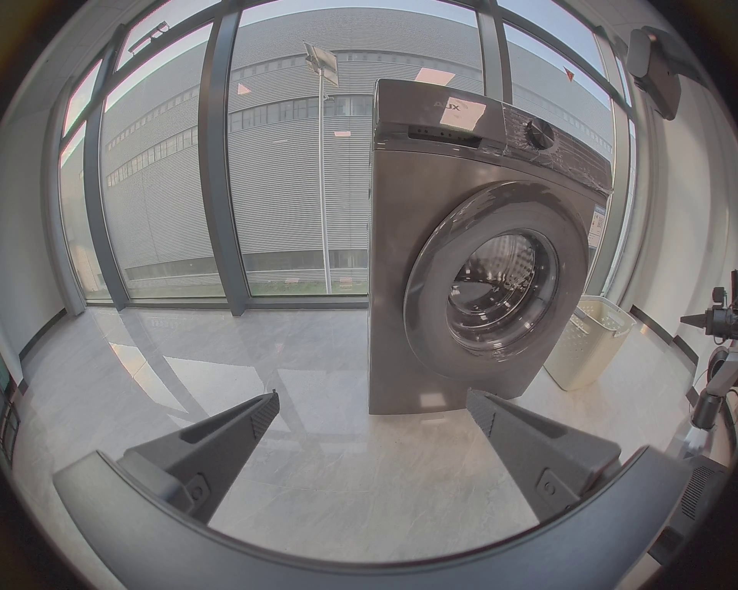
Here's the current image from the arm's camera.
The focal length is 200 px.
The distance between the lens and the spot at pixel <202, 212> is 35.3 inches.
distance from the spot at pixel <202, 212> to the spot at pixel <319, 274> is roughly 31.8 inches
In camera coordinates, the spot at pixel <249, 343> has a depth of 35.2 inches.
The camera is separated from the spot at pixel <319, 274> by 46.0 inches.
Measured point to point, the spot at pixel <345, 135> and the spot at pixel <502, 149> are 33.4 inches apart.
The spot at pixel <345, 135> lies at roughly 31.9 inches from the camera.
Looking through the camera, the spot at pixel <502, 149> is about 9.6 inches away.
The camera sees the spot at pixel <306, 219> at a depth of 39.7 inches.
